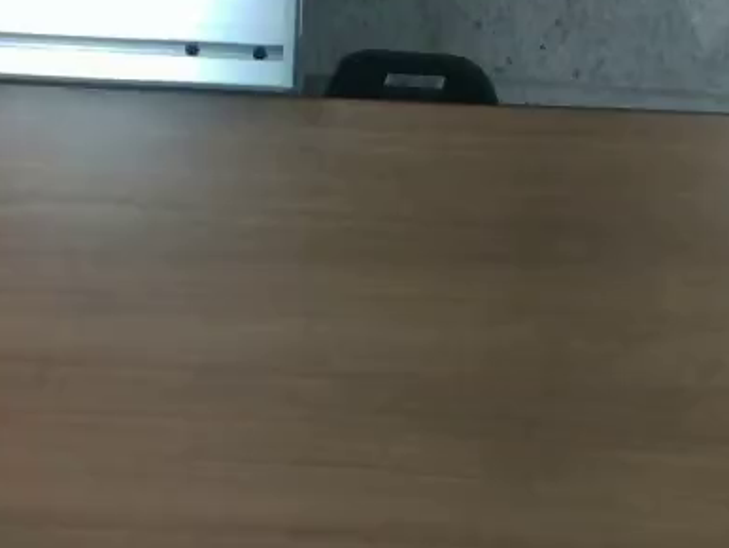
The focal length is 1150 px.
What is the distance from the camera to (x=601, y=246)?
0.57m

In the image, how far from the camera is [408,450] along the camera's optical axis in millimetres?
583

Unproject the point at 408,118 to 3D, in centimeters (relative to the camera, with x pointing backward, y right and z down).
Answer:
(-56.0, 2.2, -7.6)

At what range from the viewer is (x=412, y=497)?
1.923 ft

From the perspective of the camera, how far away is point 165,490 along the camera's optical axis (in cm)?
57.8

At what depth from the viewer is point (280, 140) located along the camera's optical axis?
0.56m

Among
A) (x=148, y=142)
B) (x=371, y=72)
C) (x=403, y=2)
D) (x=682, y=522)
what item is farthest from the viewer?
(x=403, y=2)

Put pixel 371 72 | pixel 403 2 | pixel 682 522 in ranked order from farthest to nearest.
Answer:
pixel 403 2, pixel 371 72, pixel 682 522

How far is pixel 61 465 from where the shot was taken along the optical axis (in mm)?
574

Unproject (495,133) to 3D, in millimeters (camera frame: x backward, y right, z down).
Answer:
(-563, 64, -69)

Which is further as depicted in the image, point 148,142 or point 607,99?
point 607,99

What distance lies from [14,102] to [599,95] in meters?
0.90

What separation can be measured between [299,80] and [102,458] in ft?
0.70

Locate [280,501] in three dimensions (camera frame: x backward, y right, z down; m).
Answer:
(-0.582, -0.042, 0.114)

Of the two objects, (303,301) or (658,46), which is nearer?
(303,301)

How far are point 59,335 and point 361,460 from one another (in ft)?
0.53

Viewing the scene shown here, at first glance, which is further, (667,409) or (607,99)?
(607,99)

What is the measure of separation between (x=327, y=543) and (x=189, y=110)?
22.6cm

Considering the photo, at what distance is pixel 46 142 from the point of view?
55.3cm

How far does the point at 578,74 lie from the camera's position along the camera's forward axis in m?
1.32

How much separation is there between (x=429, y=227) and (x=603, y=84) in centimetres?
81.2

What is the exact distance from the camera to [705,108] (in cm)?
133.0

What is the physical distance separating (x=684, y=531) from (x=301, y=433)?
0.647 ft
